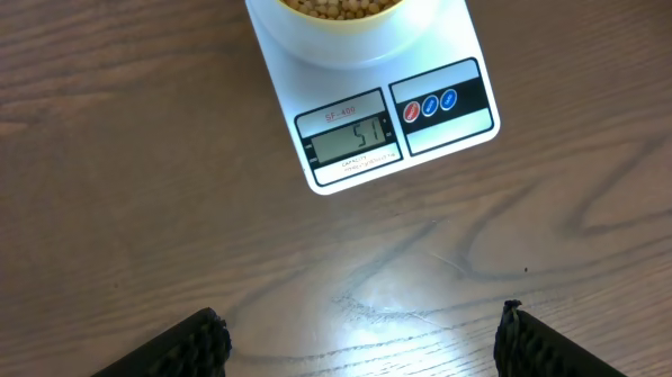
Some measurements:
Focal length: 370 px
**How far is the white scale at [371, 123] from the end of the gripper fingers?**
approx. 19.8 cm

